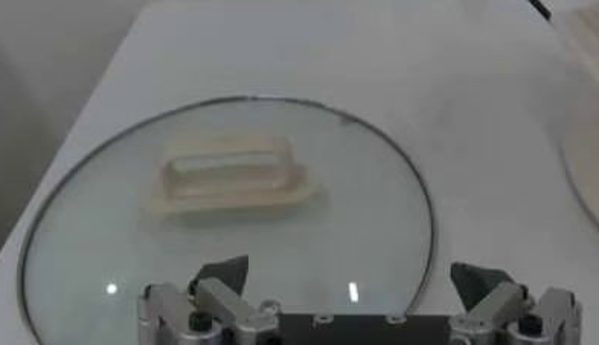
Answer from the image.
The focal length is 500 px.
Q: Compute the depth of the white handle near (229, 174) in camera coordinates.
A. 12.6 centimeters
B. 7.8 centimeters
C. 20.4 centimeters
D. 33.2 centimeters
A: D
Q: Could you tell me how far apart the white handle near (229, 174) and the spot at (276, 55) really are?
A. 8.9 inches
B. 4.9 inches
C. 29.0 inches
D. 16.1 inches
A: A
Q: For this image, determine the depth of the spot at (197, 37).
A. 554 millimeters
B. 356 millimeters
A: A
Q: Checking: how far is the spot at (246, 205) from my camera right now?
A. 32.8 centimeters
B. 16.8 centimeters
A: A
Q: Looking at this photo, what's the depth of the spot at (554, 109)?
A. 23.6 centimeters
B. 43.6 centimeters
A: B
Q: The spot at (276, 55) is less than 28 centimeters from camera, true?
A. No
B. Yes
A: A
